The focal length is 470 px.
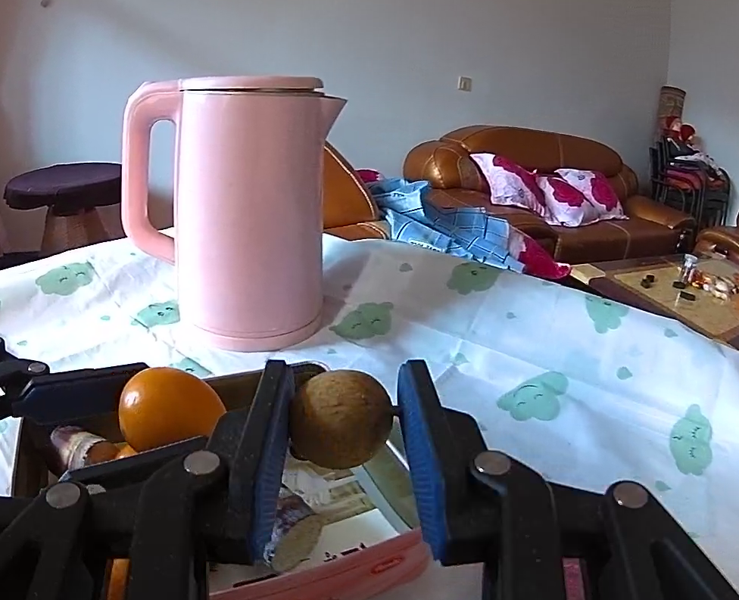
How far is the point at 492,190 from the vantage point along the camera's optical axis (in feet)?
7.790

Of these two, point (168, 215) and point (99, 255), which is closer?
point (99, 255)

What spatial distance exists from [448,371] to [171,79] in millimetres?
2275

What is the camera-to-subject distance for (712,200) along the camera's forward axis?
307.7 cm

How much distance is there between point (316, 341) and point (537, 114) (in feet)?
10.479

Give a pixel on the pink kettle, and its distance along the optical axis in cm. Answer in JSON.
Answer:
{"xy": [250, 218], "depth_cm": 35.3}

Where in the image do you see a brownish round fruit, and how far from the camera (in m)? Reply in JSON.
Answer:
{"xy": [341, 418], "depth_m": 0.110}

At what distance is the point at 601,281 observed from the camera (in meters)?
1.593

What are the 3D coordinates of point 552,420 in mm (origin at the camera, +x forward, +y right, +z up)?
(340, 144, -97)

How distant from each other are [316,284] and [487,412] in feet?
0.625

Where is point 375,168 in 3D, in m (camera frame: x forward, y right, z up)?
(2.701, 0.038, 0.784)

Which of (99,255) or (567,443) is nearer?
(567,443)

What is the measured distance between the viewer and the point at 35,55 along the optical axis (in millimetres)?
1642

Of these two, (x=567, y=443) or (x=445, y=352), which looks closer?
(x=567, y=443)

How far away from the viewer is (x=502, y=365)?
0.392 metres

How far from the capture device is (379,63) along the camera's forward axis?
2.445m

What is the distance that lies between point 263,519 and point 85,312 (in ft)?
1.384

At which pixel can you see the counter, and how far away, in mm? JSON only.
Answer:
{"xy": [602, 377], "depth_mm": 363}

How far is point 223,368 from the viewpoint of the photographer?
1.200 ft

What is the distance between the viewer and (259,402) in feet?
0.332
